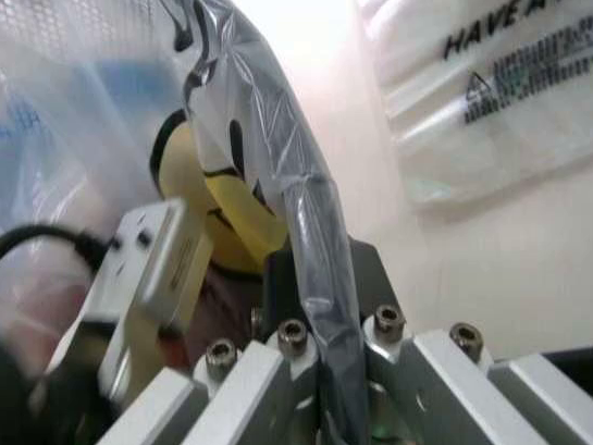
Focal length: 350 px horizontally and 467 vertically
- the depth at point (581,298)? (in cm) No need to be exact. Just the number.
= 39
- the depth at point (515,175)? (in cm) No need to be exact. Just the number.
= 36
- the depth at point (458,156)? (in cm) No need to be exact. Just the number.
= 36
